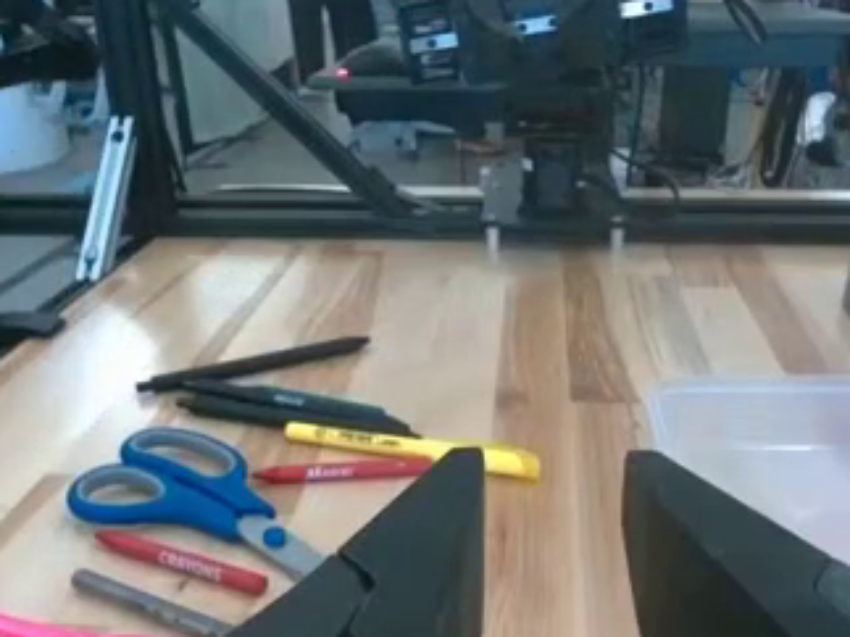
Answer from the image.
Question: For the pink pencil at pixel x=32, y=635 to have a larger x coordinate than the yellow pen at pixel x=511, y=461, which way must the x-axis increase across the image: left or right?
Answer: left

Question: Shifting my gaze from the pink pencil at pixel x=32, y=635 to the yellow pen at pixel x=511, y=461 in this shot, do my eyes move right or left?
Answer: right

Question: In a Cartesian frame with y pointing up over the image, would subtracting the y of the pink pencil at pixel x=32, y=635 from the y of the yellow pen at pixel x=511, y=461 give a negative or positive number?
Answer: positive

